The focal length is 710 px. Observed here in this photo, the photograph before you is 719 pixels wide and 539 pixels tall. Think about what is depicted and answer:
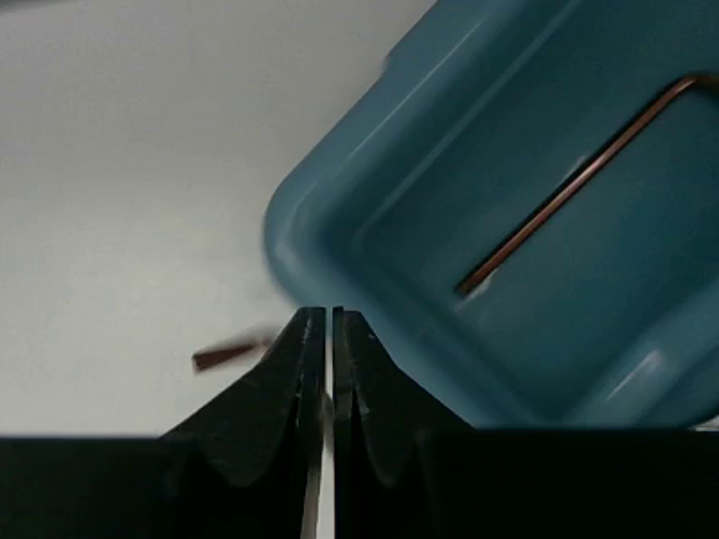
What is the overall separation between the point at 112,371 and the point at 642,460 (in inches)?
13.18

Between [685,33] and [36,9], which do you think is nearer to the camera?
[685,33]

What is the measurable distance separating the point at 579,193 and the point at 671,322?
0.072 m

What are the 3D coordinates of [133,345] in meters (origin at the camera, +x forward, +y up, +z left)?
(0.339, -0.037, 0.109)

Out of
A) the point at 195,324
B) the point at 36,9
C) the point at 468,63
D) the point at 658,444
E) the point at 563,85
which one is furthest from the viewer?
the point at 36,9

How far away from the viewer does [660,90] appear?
0.302 m

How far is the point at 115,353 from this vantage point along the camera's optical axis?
340 mm

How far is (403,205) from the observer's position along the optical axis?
0.277 meters

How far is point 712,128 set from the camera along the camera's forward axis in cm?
30.1

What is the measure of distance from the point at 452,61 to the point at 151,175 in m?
0.172

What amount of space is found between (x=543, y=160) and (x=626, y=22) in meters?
0.066

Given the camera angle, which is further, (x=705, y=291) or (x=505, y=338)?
(x=505, y=338)

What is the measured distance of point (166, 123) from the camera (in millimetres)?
345

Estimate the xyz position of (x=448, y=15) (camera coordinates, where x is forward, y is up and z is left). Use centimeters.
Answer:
(23.9, 8.7, -3.0)

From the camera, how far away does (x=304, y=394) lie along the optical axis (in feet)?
0.335

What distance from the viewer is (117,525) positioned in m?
0.038

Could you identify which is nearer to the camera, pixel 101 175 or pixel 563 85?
pixel 563 85

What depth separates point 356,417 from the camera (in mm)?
91

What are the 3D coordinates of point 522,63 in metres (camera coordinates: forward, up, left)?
(0.274, 0.080, -0.063)

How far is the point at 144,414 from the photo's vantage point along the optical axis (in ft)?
1.102

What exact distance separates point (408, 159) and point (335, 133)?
3.1 centimetres

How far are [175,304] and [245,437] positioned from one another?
0.879 ft

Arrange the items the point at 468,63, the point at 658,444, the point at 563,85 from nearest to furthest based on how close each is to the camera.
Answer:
the point at 658,444 < the point at 468,63 < the point at 563,85
